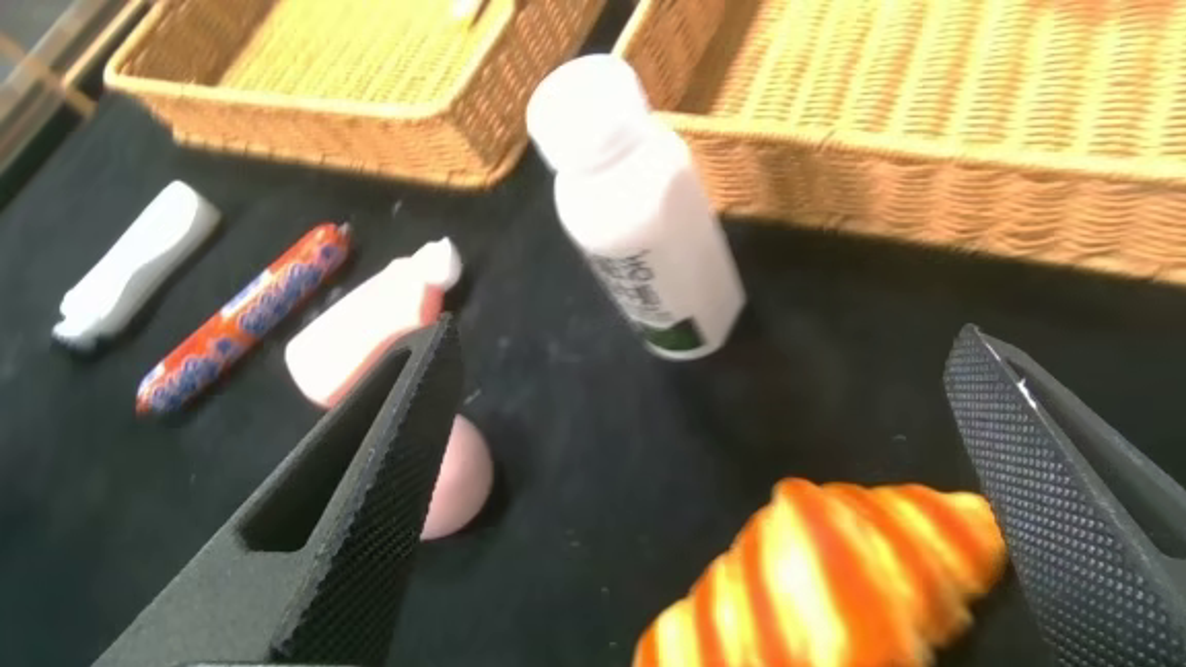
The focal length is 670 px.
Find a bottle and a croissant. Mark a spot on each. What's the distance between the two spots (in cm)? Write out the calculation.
Bottle: at (639, 217), depth: about 24.7 cm
Croissant: at (812, 620), depth: about 22.5 cm
Offset in the image plane: about 15.3 cm
Depth offset = 24.7 - 22.5 = 2.2 cm
Straight-line distance = sqrt(offset in the image plane^2 + depth offset^2) = sqrt(15.3^2 + 2.2^2) = 15.5 cm
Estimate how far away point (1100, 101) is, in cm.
31.9
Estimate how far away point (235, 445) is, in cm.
41.3
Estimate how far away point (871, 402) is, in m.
0.296
